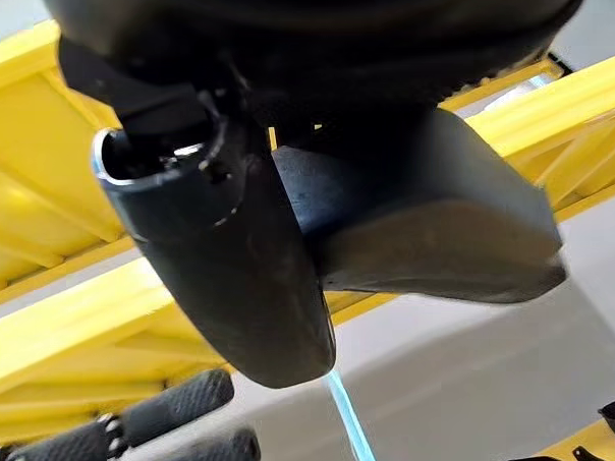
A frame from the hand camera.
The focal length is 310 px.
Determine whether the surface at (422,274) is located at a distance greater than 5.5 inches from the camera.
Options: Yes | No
No
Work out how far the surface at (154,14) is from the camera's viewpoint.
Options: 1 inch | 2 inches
2 inches
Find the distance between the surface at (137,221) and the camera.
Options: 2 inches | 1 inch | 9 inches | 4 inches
2 inches
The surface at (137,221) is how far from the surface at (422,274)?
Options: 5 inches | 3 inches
3 inches
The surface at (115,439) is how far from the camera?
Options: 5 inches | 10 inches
5 inches
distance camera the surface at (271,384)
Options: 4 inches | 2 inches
4 inches
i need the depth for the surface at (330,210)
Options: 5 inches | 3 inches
3 inches
